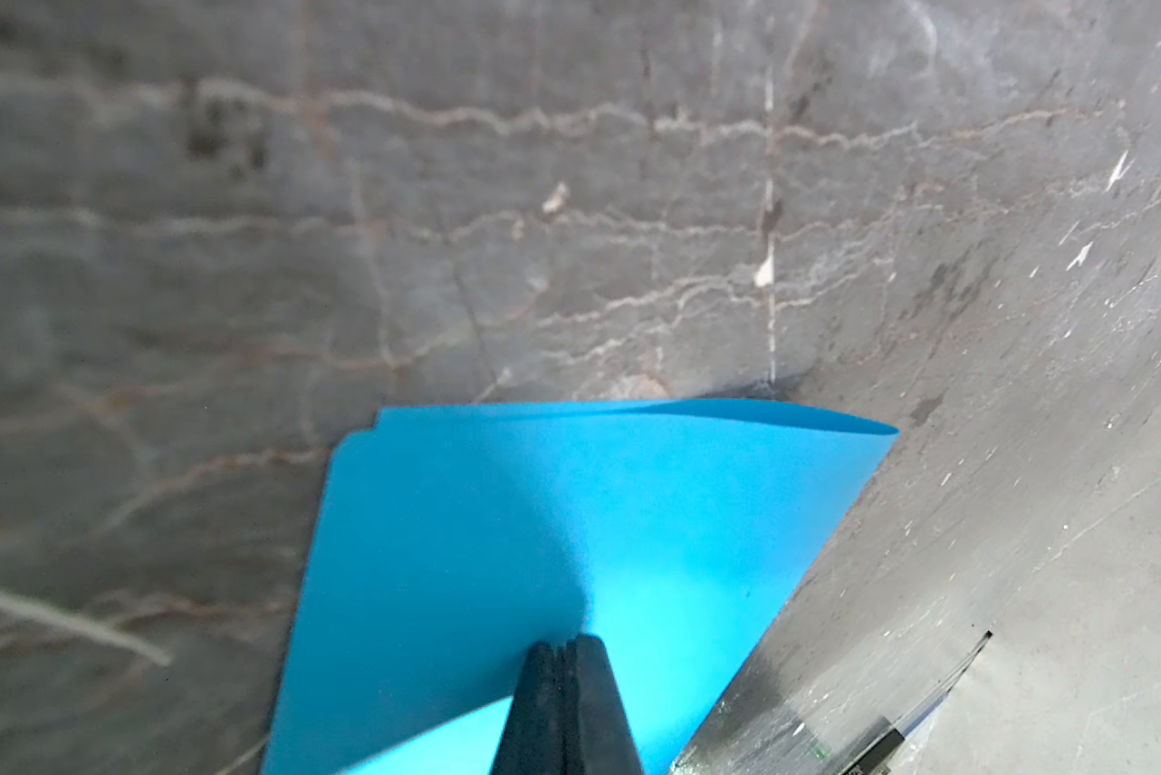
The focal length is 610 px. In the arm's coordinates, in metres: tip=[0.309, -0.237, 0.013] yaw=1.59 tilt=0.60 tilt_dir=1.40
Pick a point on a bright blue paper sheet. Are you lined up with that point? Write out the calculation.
Bright blue paper sheet: at (636, 524)
Going straight down, the gripper lands at: (545, 660)
Gap right in the picture: about 0.012 m
Gap up in the picture: about 0.025 m
Picture right, in the arm's axes = (cos(yaw), sin(yaw)) = (cos(1.59), sin(1.59)) = (-0.019, 1.000)
Picture up, in the arm's axes = (-sin(yaw), cos(yaw)) = (-1.000, -0.019)
Move = gap right * picture right + gap up * picture up = 0.012 * (-0.019, 1.000) + 0.025 * (-1.000, -0.019) = (-0.025, 0.012) m
Goal = tip + move = (0.309, -0.237) + (-0.025, 0.012) = (0.284, -0.225) m
Distance to move = sqrt((-0.025)^2 + 0.012^2) = 0.028 m
Lined up (within 0.02 m)? 0.028 >= 0.02, so no
